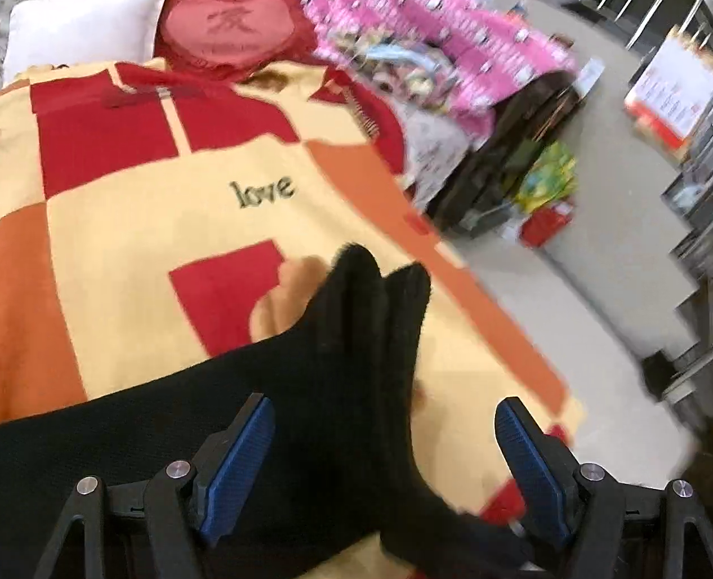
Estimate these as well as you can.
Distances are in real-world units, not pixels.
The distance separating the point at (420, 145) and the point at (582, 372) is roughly 125.4 cm.
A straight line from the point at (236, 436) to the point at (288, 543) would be 9.2 cm long.
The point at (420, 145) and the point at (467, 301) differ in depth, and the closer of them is the point at (467, 301).
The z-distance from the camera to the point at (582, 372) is 128.1 cm.
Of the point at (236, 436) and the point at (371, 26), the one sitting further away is the point at (371, 26).
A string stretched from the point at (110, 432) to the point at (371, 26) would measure 116.9 cm.
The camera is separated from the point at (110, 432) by 13.0 cm.
